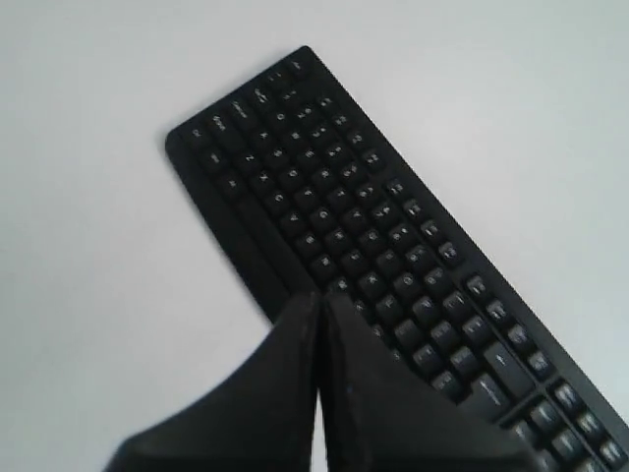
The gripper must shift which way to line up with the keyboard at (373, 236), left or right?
right
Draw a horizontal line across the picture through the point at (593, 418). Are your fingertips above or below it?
above
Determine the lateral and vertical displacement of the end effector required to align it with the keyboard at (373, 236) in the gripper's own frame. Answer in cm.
right: 4.3; down: 5.6
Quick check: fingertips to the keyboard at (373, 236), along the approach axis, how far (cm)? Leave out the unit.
20.8
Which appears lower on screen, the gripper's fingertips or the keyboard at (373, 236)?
the gripper's fingertips
